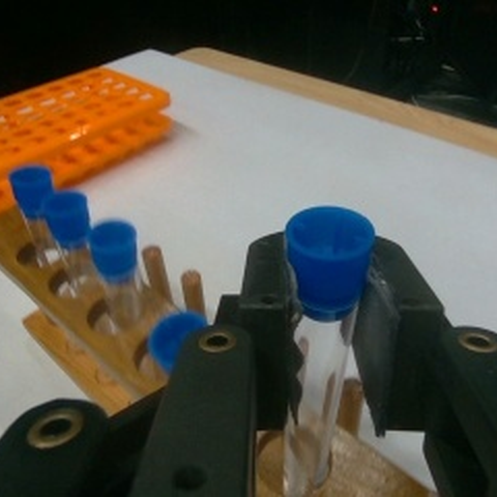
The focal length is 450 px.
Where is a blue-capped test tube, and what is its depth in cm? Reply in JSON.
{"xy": [65, 203], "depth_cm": 16.8}
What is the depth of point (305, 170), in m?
0.413
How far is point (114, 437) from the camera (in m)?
0.061
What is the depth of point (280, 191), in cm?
38.9
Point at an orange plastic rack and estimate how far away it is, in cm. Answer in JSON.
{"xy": [71, 125], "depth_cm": 39.2}
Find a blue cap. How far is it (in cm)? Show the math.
Position in the image: (330, 232)
Edges: (330, 208), (330, 319)
Apparent size = 319 − 208 = 111 px
Actual size ≈ 2.1 cm
Depth = focal length × actual size ÷ apparent size = 450 × 2.1 ÷ 111 = 8.5 cm
